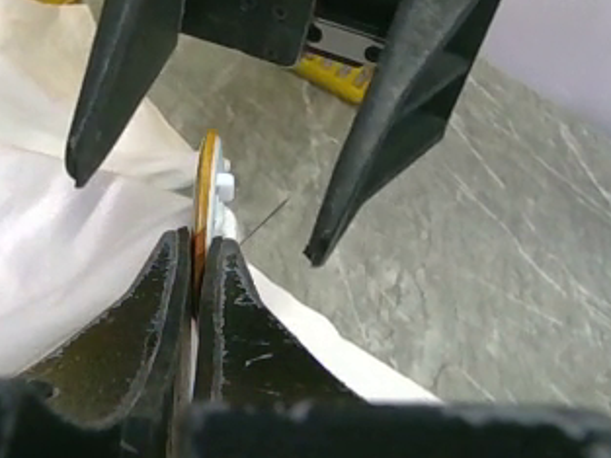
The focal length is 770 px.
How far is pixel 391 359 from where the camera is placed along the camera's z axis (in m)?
0.458

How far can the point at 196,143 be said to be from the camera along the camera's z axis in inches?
19.62

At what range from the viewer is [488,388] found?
18.94 inches

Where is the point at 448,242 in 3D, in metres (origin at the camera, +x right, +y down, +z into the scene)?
(0.100, 0.009, 0.554)

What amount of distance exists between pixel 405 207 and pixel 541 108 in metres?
0.282

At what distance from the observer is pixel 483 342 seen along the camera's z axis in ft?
1.658

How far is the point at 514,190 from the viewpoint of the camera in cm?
64.1

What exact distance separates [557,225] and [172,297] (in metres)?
0.573

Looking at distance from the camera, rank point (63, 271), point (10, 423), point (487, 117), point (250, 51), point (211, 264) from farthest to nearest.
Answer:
point (487, 117)
point (63, 271)
point (250, 51)
point (211, 264)
point (10, 423)

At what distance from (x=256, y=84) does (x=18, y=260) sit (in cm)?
25.7

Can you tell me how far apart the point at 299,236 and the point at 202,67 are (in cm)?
15.8

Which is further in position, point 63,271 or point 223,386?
point 63,271

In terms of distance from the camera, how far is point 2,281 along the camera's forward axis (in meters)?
0.363

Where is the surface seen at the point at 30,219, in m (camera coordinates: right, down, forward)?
(-0.144, -0.005, 0.389)

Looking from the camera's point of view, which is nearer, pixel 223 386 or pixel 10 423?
pixel 10 423

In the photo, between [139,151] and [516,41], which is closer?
[139,151]

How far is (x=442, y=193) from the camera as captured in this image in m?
0.592

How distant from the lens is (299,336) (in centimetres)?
42.6

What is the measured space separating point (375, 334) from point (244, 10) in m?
0.277

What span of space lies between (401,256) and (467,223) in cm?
8.5

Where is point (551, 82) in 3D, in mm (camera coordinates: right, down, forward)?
(259, -156, 822)

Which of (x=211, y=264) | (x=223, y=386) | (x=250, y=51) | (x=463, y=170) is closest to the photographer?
(x=223, y=386)

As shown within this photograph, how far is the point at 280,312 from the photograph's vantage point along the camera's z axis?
0.427 m
